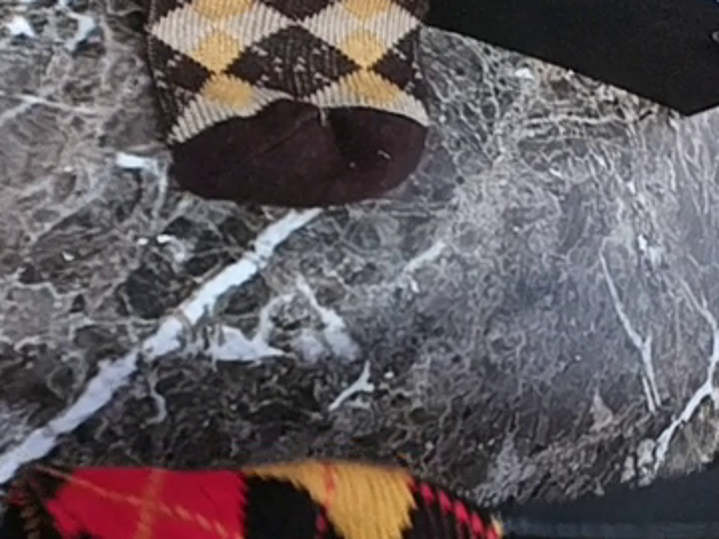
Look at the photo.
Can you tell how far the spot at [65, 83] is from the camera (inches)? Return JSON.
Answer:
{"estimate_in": 6.5}
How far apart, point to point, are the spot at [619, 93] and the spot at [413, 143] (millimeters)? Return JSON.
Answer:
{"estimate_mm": 144}
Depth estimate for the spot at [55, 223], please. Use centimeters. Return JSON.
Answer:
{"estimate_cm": 15.7}
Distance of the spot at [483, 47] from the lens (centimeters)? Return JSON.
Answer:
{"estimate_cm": 24.7}
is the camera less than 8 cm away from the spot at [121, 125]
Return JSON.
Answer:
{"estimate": false}
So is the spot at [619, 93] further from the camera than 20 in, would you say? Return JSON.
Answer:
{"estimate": false}
